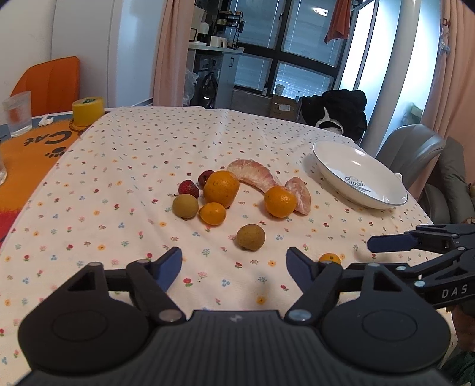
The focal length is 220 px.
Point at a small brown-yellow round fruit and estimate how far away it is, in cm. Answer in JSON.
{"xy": [251, 236], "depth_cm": 21.1}
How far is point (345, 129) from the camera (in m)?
1.160
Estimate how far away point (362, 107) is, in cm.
115.5
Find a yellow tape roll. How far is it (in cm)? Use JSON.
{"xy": [88, 110], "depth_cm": 37.4}
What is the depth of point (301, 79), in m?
2.466
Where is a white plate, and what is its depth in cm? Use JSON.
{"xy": [360, 177], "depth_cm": 39.6}
